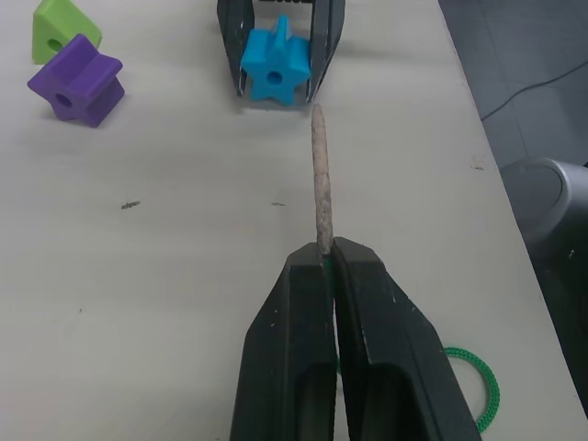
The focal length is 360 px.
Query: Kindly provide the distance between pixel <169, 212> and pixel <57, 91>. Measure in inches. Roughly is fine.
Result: Straight line: 3 in.
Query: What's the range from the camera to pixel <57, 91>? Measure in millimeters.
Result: Its depth is about 156 mm.
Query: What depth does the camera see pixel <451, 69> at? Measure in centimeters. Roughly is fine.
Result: Roughly 21 cm from the viewpoint.
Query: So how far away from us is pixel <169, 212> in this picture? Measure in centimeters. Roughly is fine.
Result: It's about 15 cm away.
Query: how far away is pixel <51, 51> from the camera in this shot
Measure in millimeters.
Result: About 189 mm.
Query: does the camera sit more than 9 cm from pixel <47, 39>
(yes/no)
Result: Yes.
